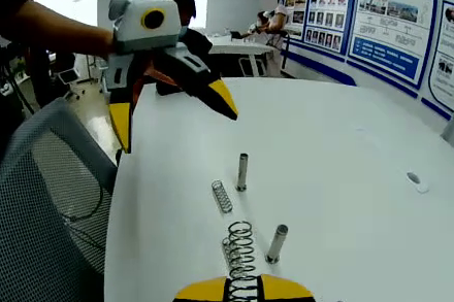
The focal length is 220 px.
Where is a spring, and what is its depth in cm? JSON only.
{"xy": [236, 244], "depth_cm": 24.5}
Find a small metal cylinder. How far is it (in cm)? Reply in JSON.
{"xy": [280, 234], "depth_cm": 20.0}
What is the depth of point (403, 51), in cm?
155.8
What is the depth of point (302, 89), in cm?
79.0
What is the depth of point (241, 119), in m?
0.514
